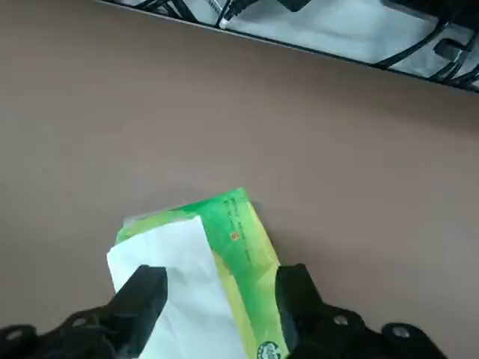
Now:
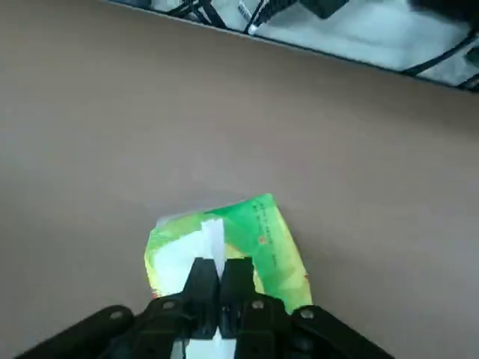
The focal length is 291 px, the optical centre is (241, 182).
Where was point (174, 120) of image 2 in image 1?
[145, 116]
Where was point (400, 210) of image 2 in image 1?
[375, 202]
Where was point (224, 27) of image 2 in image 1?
[194, 21]
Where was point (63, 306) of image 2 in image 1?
[30, 315]
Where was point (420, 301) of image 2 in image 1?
[397, 292]
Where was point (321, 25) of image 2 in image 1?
[292, 18]
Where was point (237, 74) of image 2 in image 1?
[209, 68]
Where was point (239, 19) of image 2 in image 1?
[210, 13]
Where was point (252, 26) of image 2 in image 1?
[223, 20]
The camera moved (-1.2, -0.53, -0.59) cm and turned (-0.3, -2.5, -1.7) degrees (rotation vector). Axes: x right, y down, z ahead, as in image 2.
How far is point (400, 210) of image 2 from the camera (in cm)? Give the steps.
Match in image 1: (375, 202)
Lens distortion: small
With the camera's turn undone = (375, 202) rotated by (0.3, 2.5, 1.7) degrees = (390, 205)
Disparity in x = 390 - 400 = -10 px
Pixels from centre = 390 - 241 = 149 px
Depth = (focal length * move right - pixels from centre * move ahead) / disparity = (291 * (-1.2) - 149 * (-0.59)) / (-10) = (-349.2 - (-87.91)) / (-10) = -261.29 / (-10) = 26.1 cm
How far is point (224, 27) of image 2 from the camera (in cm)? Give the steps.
Match in image 1: (194, 21)
Lens distortion: small
With the camera's turn undone = (194, 21) rotated by (0.3, 2.5, 1.7) degrees = (212, 19)
Disparity in x = 212 - 224 = -12 px
Pixels from centre = 212 - 241 = -29 px
Depth = (focal length * move right - pixels from centre * move ahead) / disparity = (291 * (-1.2) - (-29) * (-0.59)) / (-12) = (-349.2 - 17.11) / (-12) = -366.31 / (-12) = 30.5 cm
